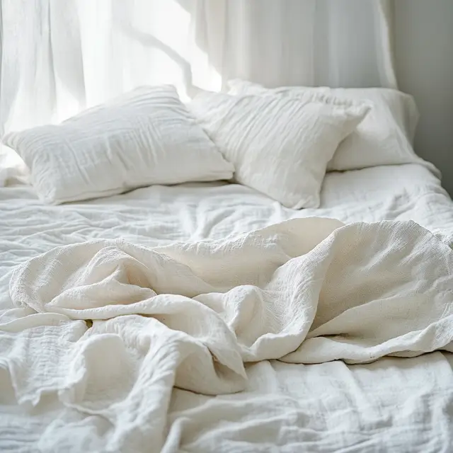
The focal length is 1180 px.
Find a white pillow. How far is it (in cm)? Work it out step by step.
Pixel: (119, 149)
Endpoints: (24, 160), (209, 139)
Apparent size = √((209 - 24)² + (160 - 139)²) = 186 px
True size ≈ 58.0 cm
Distance = focal length × true size / apparent size = 1180 × 58.0 / 186 = 368.0 cm
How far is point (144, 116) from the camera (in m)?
3.767
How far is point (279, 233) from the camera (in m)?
2.900
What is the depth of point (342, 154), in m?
3.786
